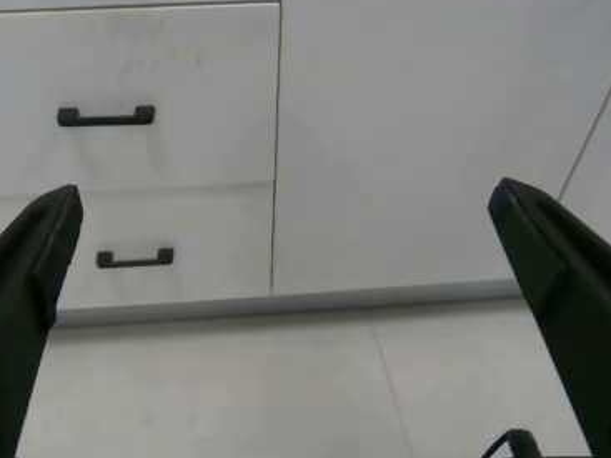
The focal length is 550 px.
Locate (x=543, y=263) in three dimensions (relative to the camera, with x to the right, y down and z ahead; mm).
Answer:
(48, 7, 117)

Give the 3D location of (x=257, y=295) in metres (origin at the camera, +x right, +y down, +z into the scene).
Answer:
(-0.074, 0.099, 0.807)

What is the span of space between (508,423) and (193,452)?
1.472 ft

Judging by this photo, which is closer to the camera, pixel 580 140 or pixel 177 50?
pixel 177 50

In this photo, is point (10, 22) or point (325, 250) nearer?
point (10, 22)

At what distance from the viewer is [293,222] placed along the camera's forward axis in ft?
2.381

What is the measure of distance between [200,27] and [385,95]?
218 millimetres

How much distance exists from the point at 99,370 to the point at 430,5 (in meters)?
0.670

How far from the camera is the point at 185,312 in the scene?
0.873 m

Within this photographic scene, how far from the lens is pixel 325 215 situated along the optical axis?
2.381 ft

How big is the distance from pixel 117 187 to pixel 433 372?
547mm

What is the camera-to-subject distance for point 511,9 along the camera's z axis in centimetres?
58.6

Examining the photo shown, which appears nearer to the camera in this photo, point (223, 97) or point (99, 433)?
point (223, 97)

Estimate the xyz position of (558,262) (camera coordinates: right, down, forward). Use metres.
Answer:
(0.049, 0.007, 0.111)

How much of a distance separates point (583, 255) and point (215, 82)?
0.516 meters

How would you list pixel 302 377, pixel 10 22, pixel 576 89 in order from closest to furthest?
pixel 10 22
pixel 576 89
pixel 302 377

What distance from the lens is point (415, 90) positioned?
0.628 m

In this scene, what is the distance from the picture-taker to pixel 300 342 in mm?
877

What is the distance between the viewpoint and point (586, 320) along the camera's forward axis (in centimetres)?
10.4

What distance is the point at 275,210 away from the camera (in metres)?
0.708

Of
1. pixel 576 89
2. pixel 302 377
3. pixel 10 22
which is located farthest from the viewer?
pixel 302 377

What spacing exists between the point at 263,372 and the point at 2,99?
522mm

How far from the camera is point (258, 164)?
65.6 cm
